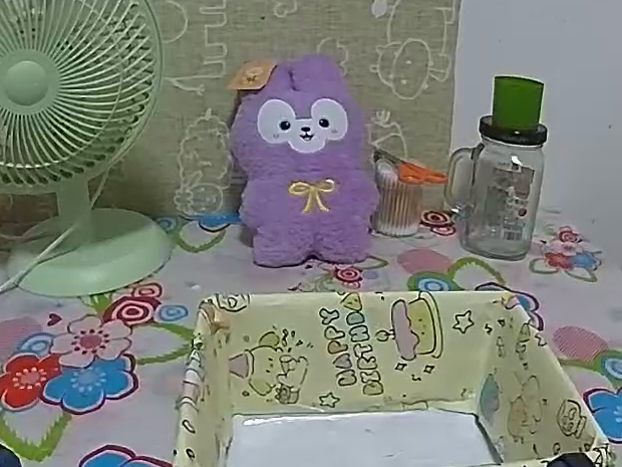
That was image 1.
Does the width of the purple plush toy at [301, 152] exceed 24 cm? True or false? False.
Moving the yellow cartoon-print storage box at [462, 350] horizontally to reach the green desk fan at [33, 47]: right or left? Left.
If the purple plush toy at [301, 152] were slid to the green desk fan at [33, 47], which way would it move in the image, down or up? Up.
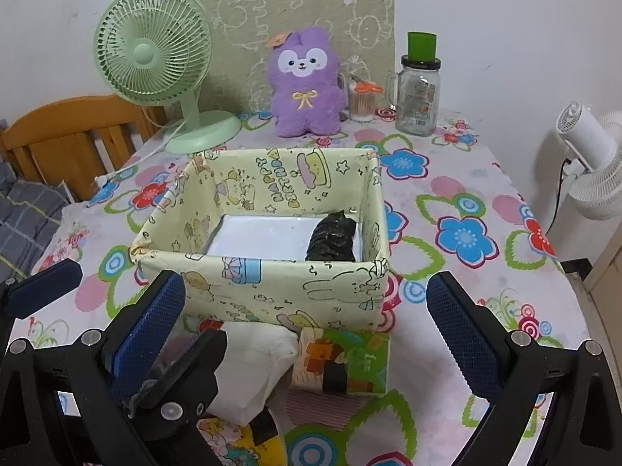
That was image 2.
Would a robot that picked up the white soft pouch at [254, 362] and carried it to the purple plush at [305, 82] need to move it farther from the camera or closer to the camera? Farther.
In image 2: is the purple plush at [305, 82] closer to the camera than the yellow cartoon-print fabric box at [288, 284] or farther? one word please Farther.
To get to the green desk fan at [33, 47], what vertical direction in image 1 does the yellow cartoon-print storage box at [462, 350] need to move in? Up.
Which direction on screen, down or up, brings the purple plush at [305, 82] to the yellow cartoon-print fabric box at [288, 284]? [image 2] Down.
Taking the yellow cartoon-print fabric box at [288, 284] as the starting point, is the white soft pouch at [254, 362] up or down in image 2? Down.
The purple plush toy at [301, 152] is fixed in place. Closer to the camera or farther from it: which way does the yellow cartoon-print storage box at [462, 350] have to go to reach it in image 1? Farther.
